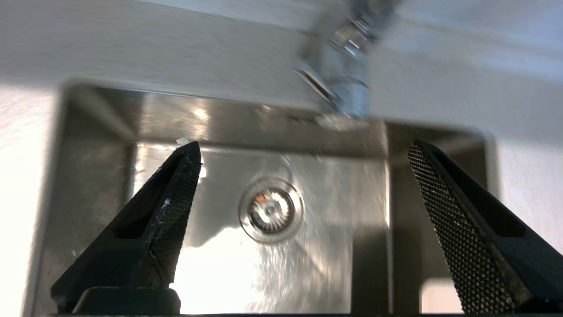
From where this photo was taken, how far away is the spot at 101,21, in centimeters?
26.1 centimeters.
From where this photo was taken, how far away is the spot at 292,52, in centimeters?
31.6 centimeters.
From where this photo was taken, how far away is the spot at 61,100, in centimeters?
24.8 centimeters.
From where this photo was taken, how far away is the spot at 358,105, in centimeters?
24.8 centimeters.
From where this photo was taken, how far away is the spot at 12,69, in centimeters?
23.3 centimeters.
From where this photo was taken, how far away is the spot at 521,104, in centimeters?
41.7 centimeters.
